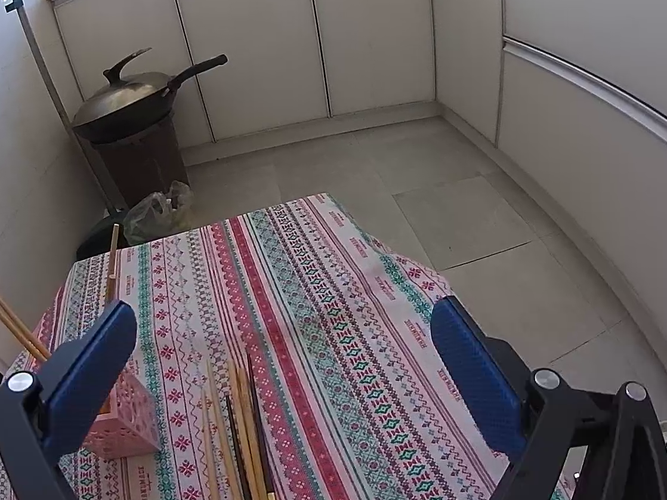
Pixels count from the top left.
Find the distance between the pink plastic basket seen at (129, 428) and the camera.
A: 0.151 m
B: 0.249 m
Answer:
B
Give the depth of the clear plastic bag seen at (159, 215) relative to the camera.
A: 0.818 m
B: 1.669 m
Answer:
A
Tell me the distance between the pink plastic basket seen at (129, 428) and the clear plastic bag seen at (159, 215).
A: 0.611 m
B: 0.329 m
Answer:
A
